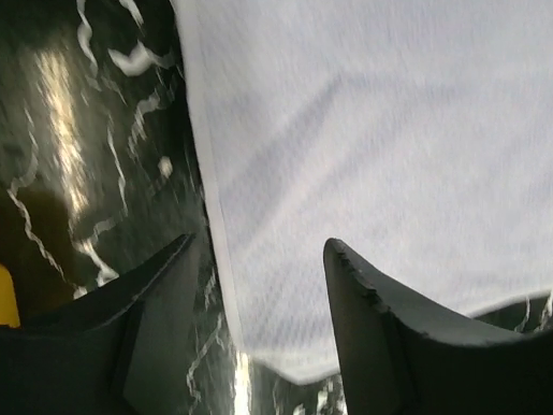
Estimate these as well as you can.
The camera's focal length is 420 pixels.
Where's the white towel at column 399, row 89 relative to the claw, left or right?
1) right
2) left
1
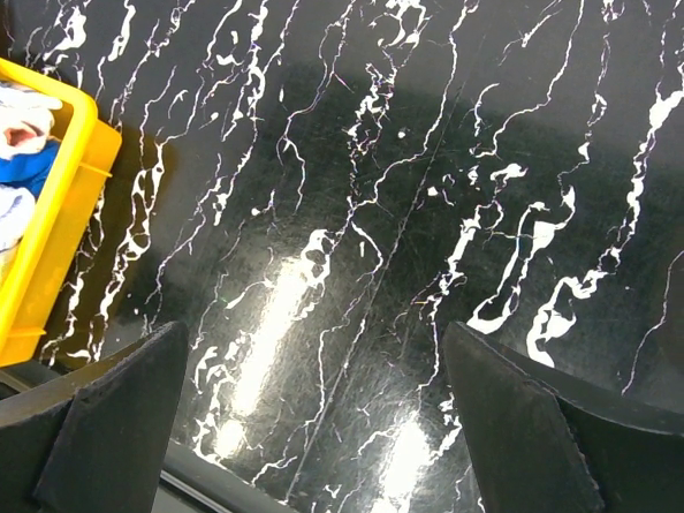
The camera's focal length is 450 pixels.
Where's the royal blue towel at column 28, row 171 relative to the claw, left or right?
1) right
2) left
2
